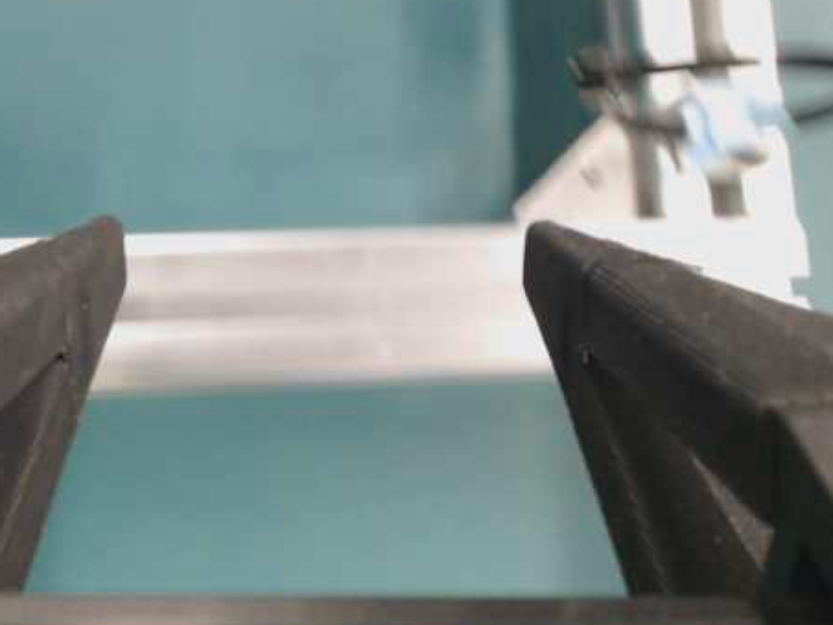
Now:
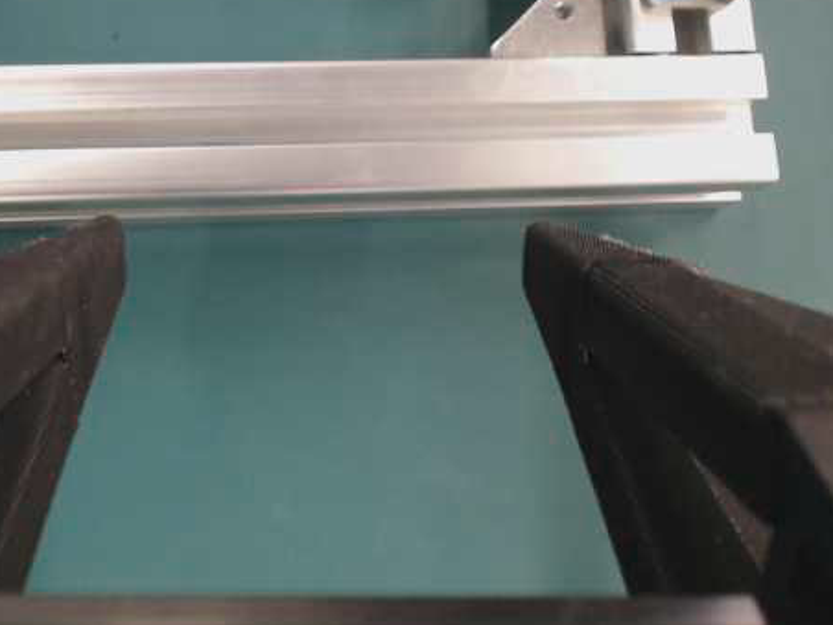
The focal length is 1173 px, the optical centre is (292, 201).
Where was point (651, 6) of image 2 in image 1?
[682, 169]
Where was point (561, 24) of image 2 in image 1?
[587, 187]
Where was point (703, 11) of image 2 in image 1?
[736, 175]
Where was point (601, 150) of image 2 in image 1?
hidden
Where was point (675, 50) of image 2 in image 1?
[707, 211]
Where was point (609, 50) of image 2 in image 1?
[638, 212]
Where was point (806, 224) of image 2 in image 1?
out of view
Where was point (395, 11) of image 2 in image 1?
[415, 161]
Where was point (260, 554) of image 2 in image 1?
out of view
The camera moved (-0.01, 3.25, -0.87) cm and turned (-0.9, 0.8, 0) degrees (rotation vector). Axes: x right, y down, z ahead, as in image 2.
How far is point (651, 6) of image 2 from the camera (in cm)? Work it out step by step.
Same point in image 1: (682, 169)
Lens distortion: small
Without the rotation = (682, 169) rotated by (0.9, -0.8, 0) degrees = (664, 151)
Shift in y = 151 - 6 = 145 px
Pixels from centre = 151 - 201 = -50 px
Depth = (focal length · move down - pixels from centre · move ahead) / shift = (1173 · 3.25 - (-50) · (-0.87)) / 145 = (3812.25 - 43.5) / 145 = 3768.75 / 145 = 26.0 cm
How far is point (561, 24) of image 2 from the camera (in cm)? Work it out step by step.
Same point in image 1: (587, 187)
Lens distortion: small
Without the rotation = (587, 187) rotated by (0.9, -0.8, 0) degrees = (570, 169)
Shift in y = 169 - 24 = 145 px
Pixels from centre = 169 - 201 = -32 px
Depth = (focal length · move down - pixels from centre · move ahead) / shift = (1173 · 3.25 - (-32) · (-0.87)) / 145 = (3812.25 - 27.84) / 145 = 3784.41 / 145 = 26.1 cm
